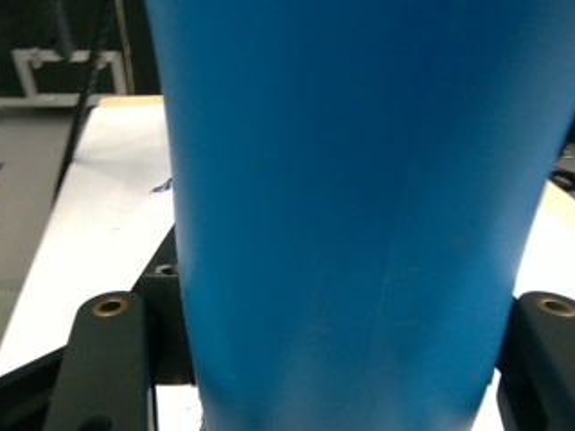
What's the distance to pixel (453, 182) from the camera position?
The depth of pixel (453, 182) is 1.8 inches.
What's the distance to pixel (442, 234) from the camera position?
The depth of pixel (442, 234) is 1.9 inches.
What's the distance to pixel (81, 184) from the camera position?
The depth of pixel (81, 184) is 15.6 inches.
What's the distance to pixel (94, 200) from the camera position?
The depth of pixel (94, 200) is 14.9 inches.
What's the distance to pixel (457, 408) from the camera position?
The depth of pixel (457, 408) is 2.7 inches.
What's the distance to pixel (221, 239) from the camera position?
The depth of pixel (221, 239) is 2.1 inches.
